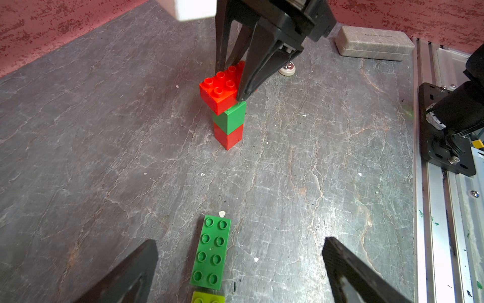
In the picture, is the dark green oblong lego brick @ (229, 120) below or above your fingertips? above
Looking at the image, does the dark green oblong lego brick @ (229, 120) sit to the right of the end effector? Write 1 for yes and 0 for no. 0
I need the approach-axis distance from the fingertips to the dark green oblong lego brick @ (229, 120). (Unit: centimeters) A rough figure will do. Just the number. 14
